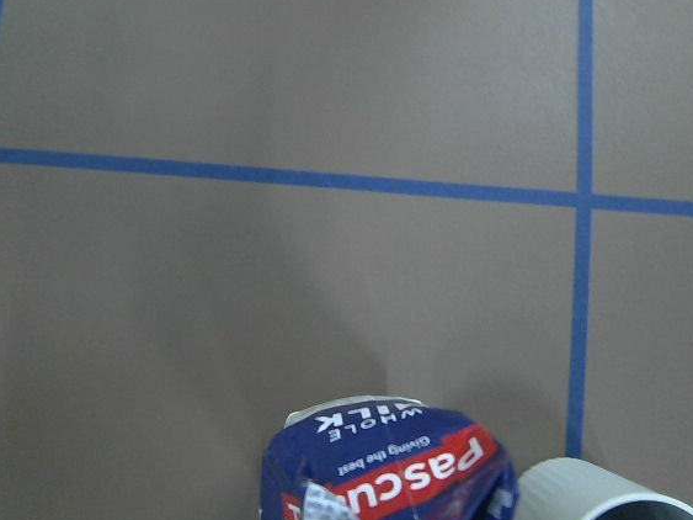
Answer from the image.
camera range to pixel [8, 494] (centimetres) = 34.0
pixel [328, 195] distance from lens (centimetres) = 35.8
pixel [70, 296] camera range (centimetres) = 35.2
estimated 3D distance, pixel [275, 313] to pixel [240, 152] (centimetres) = 10.4
